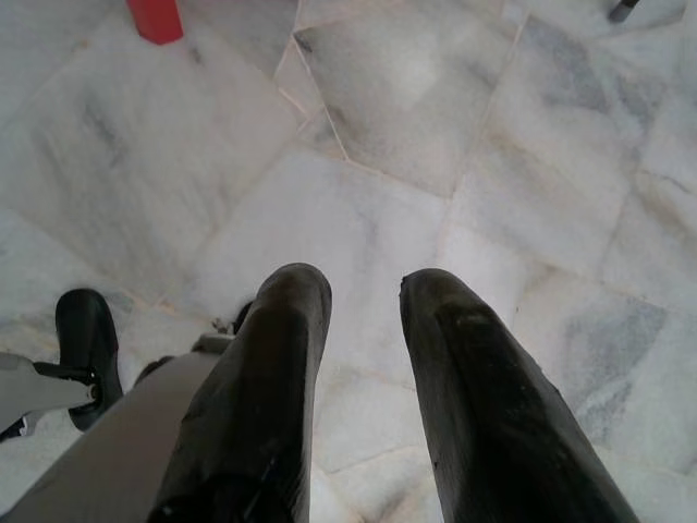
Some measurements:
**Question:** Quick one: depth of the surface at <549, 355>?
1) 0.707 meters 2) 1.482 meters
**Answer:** 1) 0.707 meters

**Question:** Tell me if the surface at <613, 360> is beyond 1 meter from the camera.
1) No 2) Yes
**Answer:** 1) No

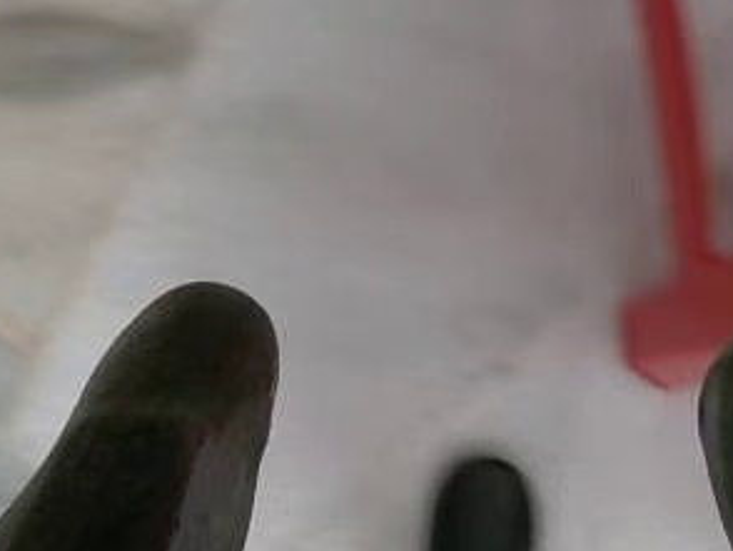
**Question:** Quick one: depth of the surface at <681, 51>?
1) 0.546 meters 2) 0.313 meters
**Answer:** 1) 0.546 meters

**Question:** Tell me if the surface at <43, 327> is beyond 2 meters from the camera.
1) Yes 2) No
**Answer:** 2) No

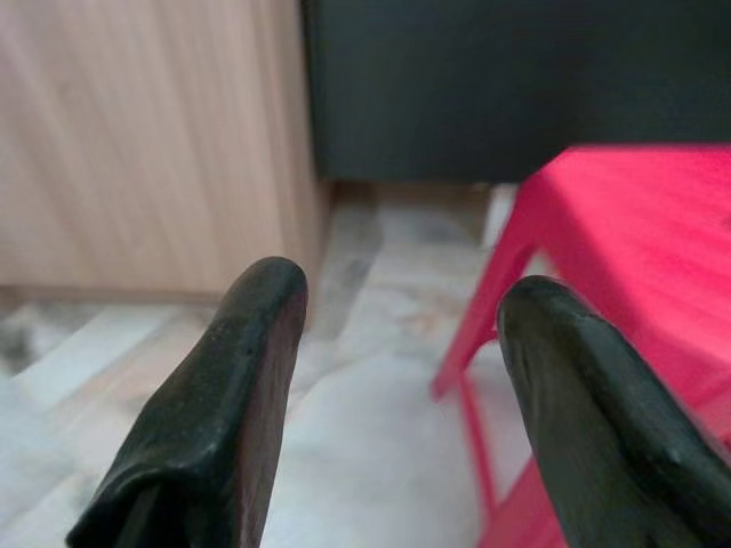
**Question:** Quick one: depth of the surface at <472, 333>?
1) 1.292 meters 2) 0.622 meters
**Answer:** 2) 0.622 meters

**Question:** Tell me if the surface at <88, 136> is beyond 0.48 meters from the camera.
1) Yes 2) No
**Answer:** 1) Yes

